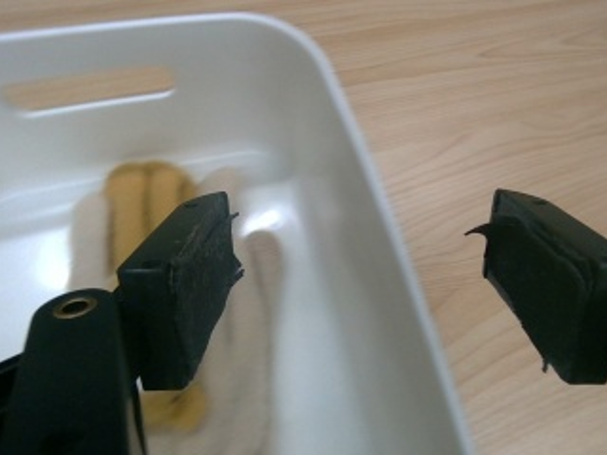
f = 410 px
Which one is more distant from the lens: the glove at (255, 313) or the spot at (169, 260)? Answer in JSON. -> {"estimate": "glove at (255, 313)"}
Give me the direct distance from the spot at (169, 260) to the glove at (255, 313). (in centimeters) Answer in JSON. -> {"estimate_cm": 15.2}
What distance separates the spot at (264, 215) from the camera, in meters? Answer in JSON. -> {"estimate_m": 0.243}
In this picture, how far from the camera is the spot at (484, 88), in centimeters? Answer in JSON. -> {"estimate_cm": 29.1}
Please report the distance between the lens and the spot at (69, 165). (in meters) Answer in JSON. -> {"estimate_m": 0.235}
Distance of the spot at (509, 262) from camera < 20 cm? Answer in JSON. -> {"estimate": true}
